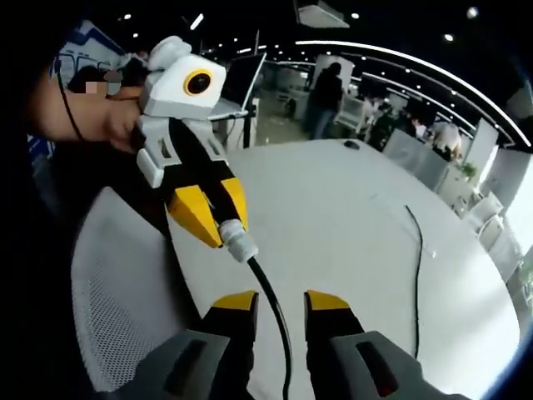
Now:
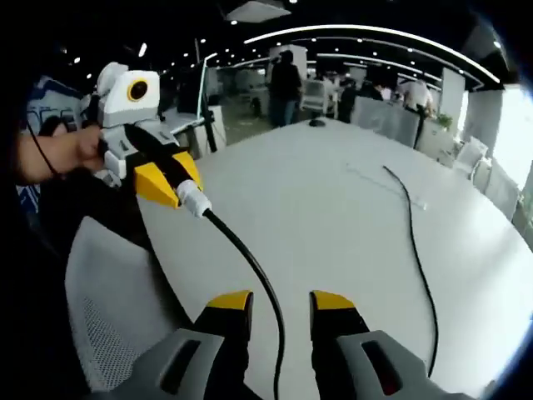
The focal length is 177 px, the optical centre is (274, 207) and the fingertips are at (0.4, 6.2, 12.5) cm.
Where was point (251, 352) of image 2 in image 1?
[255, 352]
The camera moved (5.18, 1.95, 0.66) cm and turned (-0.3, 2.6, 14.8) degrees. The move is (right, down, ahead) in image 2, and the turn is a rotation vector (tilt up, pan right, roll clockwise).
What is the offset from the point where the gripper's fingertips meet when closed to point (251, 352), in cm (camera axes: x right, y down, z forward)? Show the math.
Same point in image 1: (255, 352)
Lens distortion: too large to triangulate
Depth ≈ 18.3 cm
Right of the camera ≈ -3.3 cm
Down from the camera ≈ 20.2 cm
Offset = (right, down, depth) - fingertips = (-3.3, 20.2, 18.3) - (0.4, 6.2, 12.5) = (-3.7, 14.0, 5.8) cm
If I closed now, would that point be between the fingertips? no
